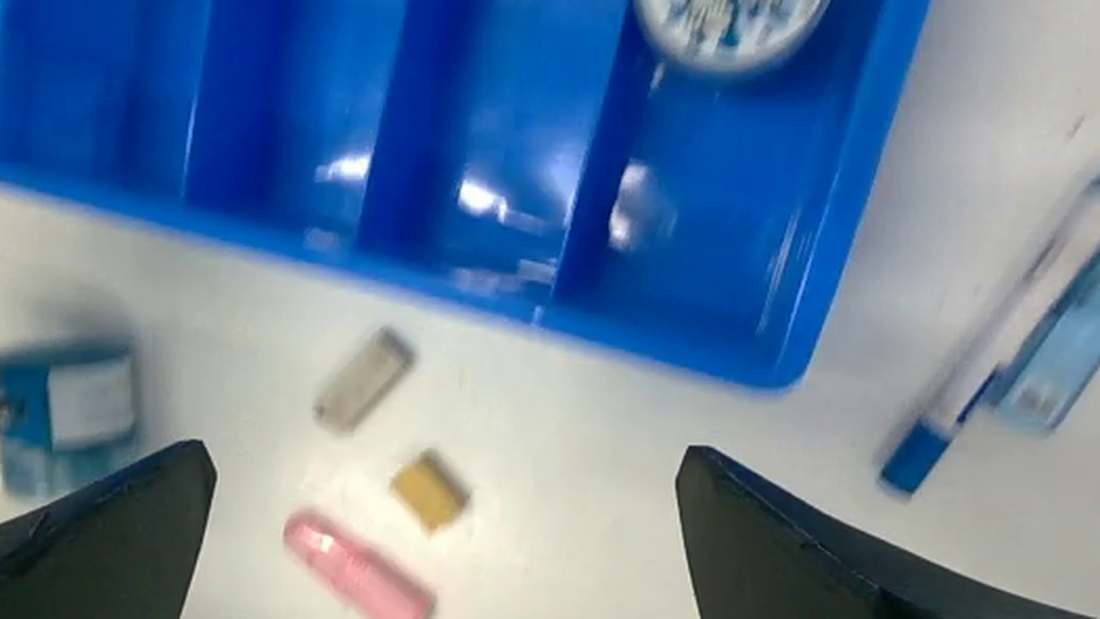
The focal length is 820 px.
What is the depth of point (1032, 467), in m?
0.325
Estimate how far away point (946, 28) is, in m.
0.308
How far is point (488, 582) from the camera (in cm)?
40.3
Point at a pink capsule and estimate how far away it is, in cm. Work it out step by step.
Pixel: (367, 582)
Opposite edges: (340, 594), (373, 551)
Apparent span = √((373 - 340)² + (594 - 551)²) = 54 px
Physical span ≈ 2.8 cm
Depth = focal length × physical span / apparent span = 820 × 2.8 / 54 = 42.5 cm
